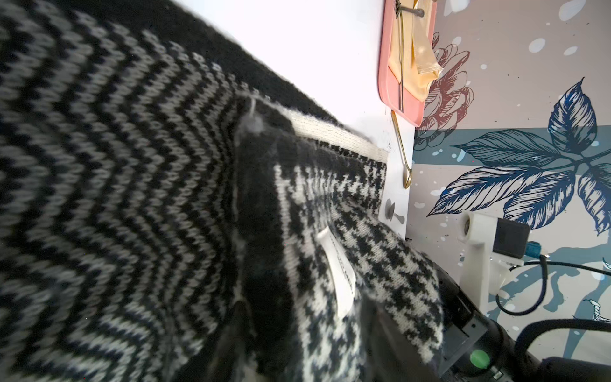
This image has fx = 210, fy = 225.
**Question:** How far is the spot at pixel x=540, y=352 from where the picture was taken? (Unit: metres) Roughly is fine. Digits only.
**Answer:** 0.52

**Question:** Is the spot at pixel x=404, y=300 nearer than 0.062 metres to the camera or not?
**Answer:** No

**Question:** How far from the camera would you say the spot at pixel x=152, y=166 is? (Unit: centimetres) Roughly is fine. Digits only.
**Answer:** 9

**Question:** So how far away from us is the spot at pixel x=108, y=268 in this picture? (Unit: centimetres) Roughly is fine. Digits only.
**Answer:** 9

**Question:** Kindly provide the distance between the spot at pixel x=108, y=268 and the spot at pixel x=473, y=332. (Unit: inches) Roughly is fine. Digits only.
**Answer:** 10

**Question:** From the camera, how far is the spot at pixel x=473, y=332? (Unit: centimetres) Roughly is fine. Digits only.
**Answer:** 18

